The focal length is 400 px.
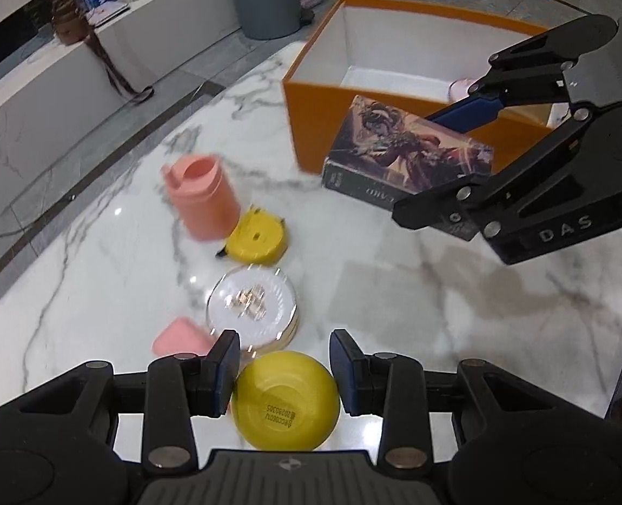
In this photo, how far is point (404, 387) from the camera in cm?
8.8

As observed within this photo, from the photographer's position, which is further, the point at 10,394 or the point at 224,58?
the point at 224,58

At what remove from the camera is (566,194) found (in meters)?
0.12

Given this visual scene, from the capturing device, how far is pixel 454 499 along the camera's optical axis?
50 mm

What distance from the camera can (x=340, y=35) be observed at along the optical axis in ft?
1.47

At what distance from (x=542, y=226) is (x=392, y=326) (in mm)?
215

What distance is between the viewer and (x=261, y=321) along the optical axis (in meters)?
0.31

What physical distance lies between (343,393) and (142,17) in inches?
55.24

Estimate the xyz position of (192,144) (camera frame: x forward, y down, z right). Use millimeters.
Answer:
(471, -133, -145)

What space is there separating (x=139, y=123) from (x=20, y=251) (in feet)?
1.83

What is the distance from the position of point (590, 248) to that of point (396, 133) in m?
0.27

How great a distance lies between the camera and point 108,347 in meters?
0.34

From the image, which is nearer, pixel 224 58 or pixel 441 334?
pixel 441 334

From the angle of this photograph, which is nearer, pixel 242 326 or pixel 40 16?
pixel 242 326

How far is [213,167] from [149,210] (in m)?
0.12

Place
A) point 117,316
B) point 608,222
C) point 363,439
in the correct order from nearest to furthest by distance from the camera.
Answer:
1. point 608,222
2. point 363,439
3. point 117,316

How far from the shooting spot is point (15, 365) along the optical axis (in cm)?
33.2

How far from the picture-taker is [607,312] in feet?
0.97

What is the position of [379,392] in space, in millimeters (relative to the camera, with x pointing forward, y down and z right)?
(103, 37, 19)

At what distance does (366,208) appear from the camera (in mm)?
388

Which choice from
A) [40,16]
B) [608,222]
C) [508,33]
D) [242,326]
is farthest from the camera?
[40,16]

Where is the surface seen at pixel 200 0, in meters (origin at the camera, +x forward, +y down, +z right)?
(1.227, -0.920, -0.393)

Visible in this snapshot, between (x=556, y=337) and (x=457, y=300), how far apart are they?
98mm
